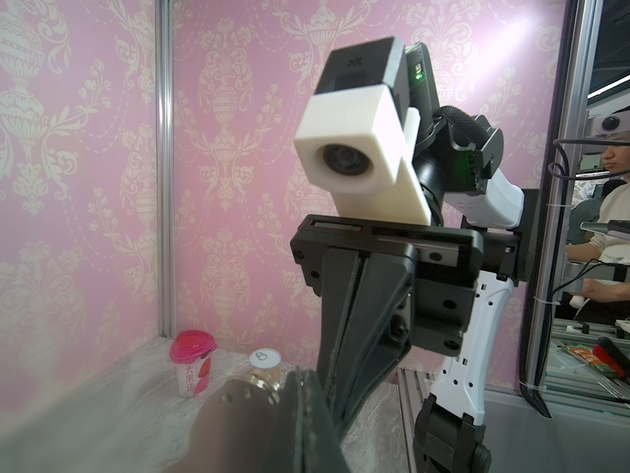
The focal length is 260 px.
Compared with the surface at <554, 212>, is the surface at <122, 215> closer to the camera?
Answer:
no
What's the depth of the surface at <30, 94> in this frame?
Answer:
roughly 47.4 centimetres
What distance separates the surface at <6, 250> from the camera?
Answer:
roughly 46.0 centimetres
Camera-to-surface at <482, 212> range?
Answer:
roughly 32.1 centimetres
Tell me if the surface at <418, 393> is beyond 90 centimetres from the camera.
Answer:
no
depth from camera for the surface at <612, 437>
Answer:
roughly 55.7 centimetres
